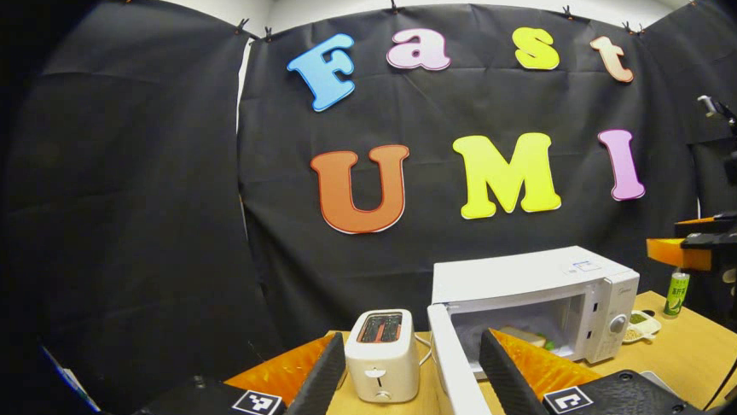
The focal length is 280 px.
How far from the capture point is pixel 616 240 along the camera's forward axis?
2.065 feet

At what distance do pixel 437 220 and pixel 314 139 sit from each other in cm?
48.4

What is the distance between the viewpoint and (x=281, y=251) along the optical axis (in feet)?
2.721

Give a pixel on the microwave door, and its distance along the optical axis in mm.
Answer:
(464, 400), 168 mm

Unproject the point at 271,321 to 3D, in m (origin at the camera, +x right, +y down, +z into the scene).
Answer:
(-0.336, 0.414, 0.791)

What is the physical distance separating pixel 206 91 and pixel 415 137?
73.4 centimetres

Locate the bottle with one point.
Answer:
(676,294)

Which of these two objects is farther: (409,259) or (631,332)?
(409,259)

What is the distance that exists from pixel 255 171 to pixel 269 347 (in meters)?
0.652

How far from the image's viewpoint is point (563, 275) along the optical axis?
0.391m

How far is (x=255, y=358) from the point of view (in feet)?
2.278

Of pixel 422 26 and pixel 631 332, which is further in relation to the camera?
pixel 422 26

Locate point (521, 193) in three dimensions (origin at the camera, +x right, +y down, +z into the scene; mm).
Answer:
(463, -54, 736)

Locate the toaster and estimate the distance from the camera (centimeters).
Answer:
[383, 354], 38.5 centimeters

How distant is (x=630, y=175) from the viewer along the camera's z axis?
0.607 metres

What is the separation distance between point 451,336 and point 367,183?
1.957 feet

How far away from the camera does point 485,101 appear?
76.3 cm

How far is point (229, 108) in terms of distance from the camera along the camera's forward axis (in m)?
0.800

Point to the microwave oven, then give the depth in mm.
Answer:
[534,284], 384 mm

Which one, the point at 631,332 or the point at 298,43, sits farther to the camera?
the point at 298,43

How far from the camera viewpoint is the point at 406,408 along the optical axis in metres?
0.377
